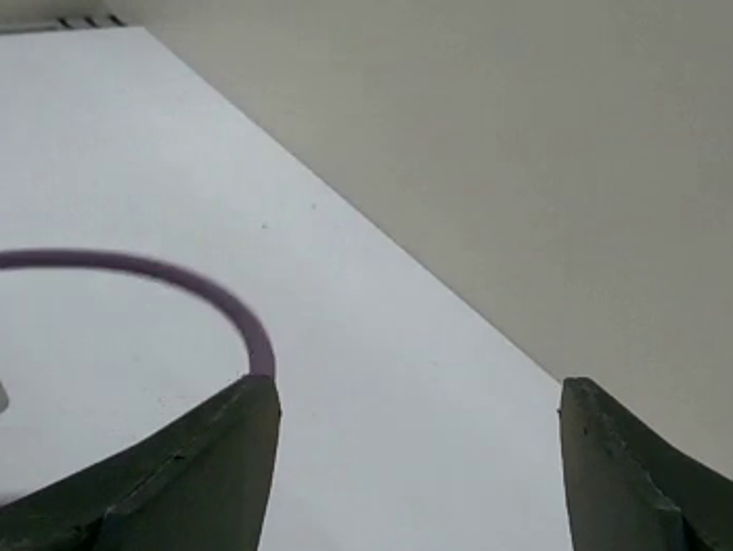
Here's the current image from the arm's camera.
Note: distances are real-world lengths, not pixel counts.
The vector from the spot at column 373, row 279 to the spot at column 708, row 34 has a length of 12.6 inches.
The direct distance between the spot at column 118, row 153 and the spot at column 26, row 541 works out to 25.8 inches.
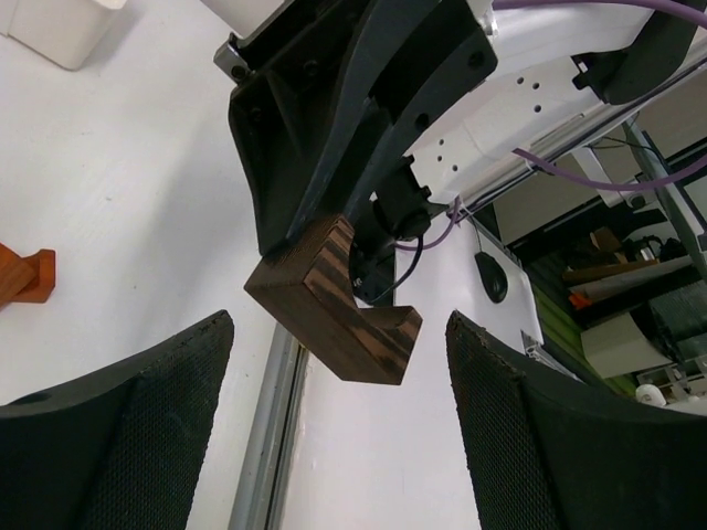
The vector from the spot at column 580, row 87 to the spot at column 236, row 326 has a length of 15.6 inches.
The direct distance between the spot at column 96, row 115 and the spot at column 160, row 274 works out to 7.0 inches.
